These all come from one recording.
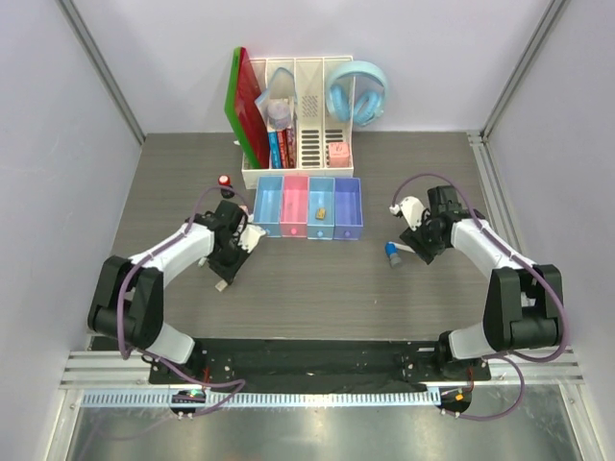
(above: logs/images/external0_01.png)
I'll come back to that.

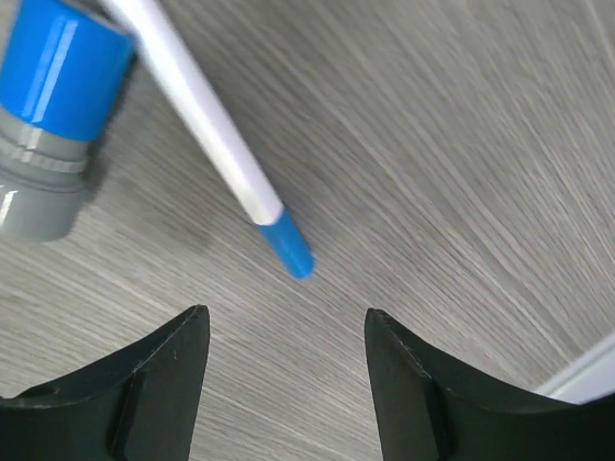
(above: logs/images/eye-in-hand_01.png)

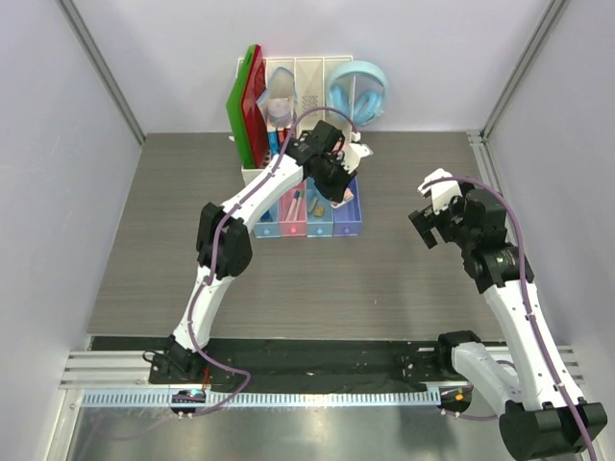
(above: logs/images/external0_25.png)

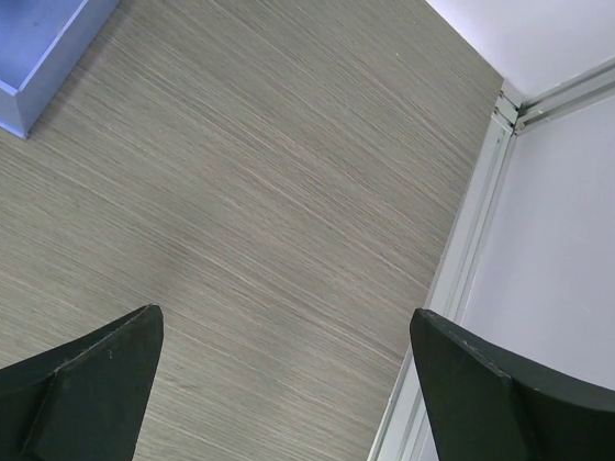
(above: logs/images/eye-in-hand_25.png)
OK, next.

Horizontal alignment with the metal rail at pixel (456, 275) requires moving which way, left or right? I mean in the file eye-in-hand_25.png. Right!
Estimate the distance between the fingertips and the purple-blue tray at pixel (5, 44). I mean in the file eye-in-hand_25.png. I estimate 32.4 centimetres.
